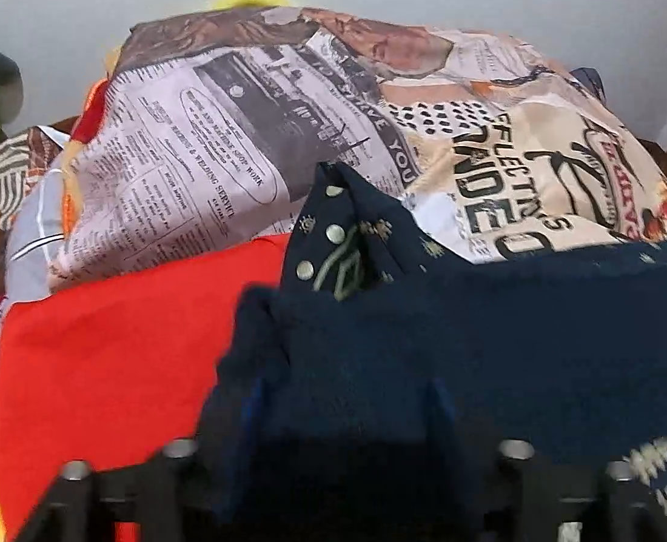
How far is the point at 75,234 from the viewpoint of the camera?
21.6 centimetres

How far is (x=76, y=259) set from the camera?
20.6 cm

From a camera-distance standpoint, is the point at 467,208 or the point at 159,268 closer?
the point at 159,268

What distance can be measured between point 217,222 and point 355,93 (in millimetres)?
199

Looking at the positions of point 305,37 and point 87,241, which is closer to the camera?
point 87,241

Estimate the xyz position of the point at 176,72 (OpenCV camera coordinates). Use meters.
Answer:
(-0.137, -0.172, 0.268)

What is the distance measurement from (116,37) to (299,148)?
1077 mm

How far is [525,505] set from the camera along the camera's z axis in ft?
0.172

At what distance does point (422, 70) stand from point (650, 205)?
32.7 centimetres

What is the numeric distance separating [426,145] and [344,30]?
0.637 feet

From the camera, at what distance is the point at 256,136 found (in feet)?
0.893

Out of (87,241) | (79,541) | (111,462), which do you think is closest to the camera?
(79,541)

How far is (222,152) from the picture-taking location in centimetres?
25.6

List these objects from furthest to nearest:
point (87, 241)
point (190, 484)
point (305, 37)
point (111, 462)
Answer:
1. point (305, 37)
2. point (87, 241)
3. point (111, 462)
4. point (190, 484)

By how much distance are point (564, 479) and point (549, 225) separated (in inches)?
8.58

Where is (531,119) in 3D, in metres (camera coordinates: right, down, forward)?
(0.203, -0.159, 0.323)

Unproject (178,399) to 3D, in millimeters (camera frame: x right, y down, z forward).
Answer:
(-71, 58, 152)

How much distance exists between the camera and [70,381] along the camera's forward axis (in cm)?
15.4

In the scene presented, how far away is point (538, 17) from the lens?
0.955 m

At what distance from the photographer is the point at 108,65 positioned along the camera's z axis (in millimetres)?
286

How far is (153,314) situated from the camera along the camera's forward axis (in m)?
0.171

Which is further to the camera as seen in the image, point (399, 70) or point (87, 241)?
point (399, 70)

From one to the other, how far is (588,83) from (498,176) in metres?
1.246
